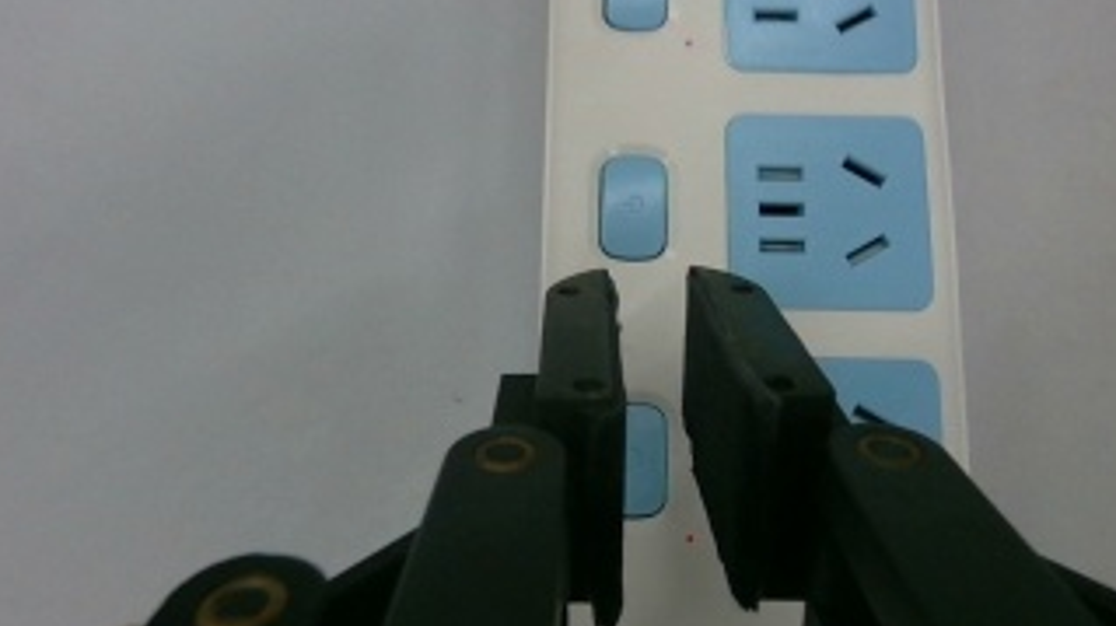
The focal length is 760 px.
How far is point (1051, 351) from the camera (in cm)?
15.5
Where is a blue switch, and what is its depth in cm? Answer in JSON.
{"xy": [631, 183], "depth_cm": 13.4}
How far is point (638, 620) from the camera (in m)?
0.122
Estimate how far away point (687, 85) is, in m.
0.136
